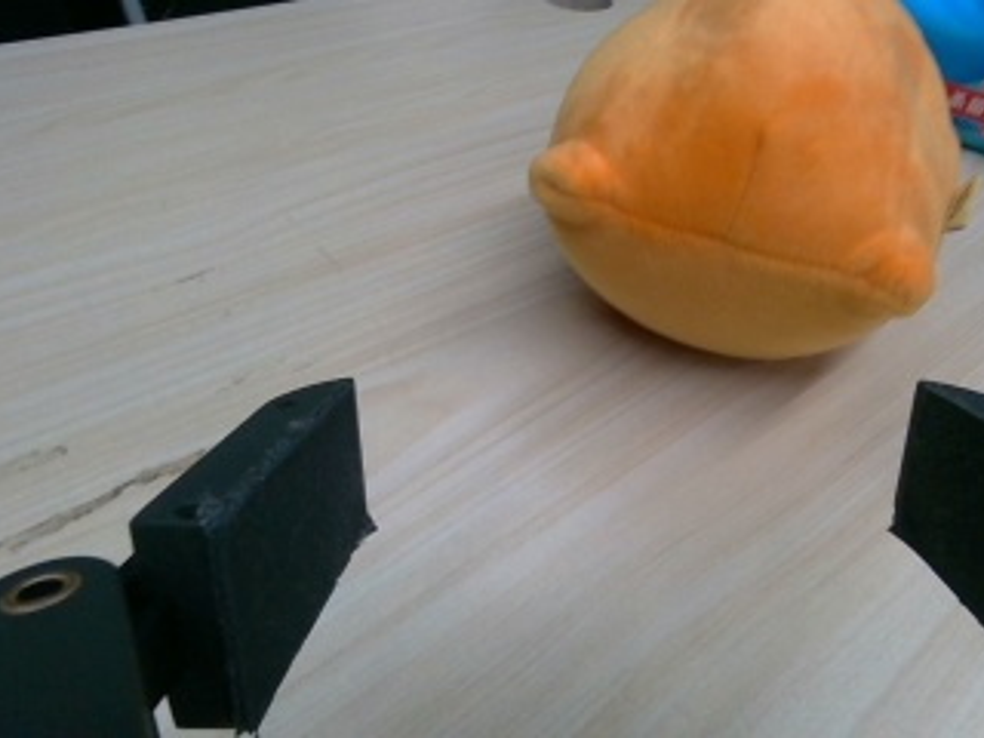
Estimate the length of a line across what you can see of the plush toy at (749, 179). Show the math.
Real span ≈ 12.3 cm
Edge pixels: (530, 179), (957, 179)
Span in the image = 957 − 530 = 427 px
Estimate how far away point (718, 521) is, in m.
0.184
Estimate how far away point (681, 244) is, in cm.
17.3
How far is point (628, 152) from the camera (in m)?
0.171
